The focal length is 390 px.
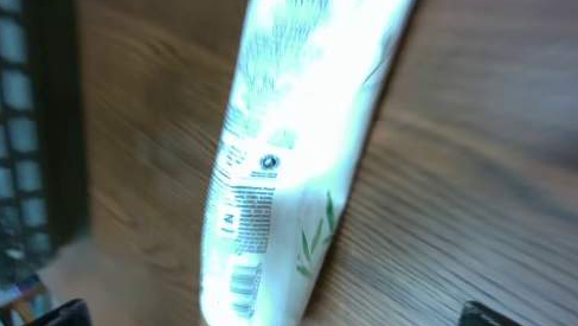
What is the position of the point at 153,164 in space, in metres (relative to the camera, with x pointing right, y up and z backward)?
(-0.100, -0.001, -0.279)

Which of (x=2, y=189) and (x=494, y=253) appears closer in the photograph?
(x=494, y=253)

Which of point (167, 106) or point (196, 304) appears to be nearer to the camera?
point (167, 106)

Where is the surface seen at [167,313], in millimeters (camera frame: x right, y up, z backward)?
(-102, -127, -313)

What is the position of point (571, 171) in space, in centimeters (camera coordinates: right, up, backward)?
(8.8, -0.3, -12.3)

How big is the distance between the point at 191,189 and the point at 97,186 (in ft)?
0.49

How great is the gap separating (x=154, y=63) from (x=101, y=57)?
0.07m

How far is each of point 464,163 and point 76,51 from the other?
1.044ft

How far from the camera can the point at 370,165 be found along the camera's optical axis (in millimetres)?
167

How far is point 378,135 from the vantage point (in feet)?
0.53

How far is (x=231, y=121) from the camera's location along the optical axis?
153 millimetres

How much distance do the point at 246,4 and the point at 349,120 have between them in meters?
0.09

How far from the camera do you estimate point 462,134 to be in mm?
141

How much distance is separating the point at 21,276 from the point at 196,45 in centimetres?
28.3

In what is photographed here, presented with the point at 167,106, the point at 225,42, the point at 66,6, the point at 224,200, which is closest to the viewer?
the point at 224,200

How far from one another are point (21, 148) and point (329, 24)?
0.969 ft

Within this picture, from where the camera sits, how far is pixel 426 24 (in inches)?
5.60

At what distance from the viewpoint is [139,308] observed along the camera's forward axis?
348mm

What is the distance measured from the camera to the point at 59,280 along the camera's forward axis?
0.49 meters

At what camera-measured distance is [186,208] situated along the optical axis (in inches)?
10.35

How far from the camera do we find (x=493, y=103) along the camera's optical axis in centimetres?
13.3

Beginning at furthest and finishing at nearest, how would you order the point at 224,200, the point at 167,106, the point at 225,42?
the point at 167,106 → the point at 225,42 → the point at 224,200

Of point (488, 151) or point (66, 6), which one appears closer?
point (488, 151)
